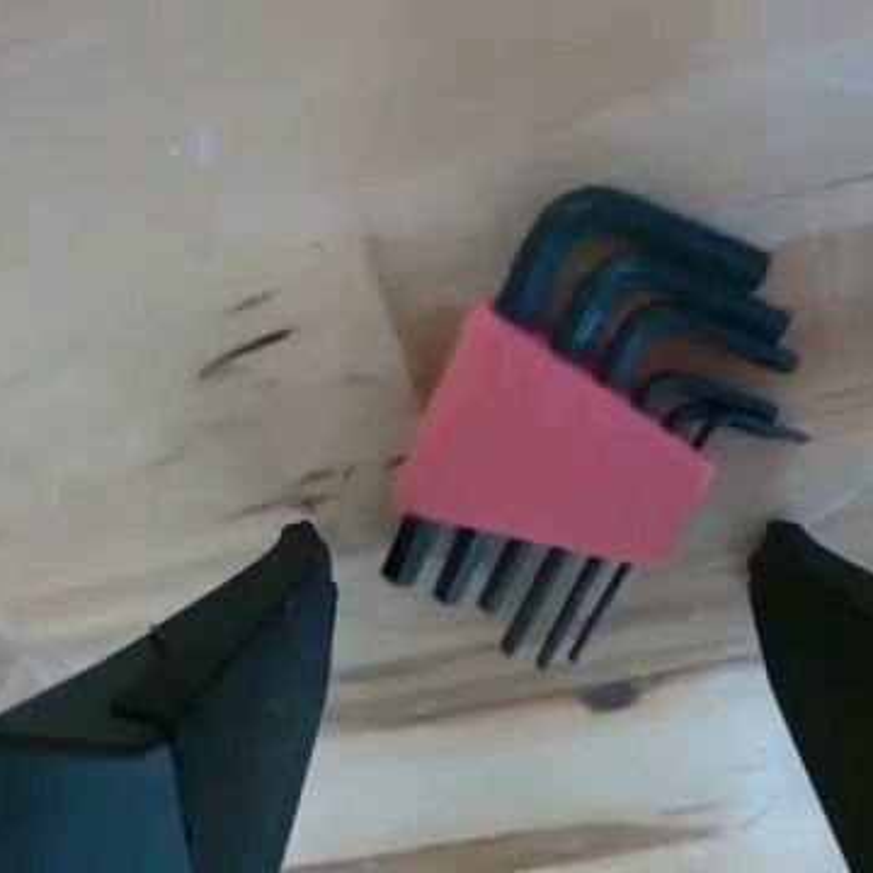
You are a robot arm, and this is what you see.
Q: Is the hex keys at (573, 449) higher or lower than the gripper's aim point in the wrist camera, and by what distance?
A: up 2.0 centimeters
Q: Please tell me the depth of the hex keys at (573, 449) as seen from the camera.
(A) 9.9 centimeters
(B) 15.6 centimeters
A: (A) 9.9 centimeters
